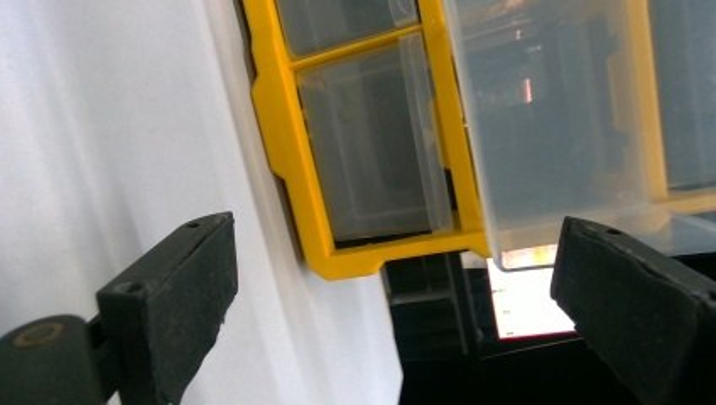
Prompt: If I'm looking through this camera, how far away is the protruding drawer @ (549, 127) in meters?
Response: About 0.199 m.

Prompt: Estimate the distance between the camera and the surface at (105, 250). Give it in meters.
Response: About 0.114 m.

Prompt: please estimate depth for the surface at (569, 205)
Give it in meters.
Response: About 0.201 m.

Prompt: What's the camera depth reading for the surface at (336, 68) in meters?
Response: About 0.223 m.

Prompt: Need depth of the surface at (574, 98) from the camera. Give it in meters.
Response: About 0.195 m.

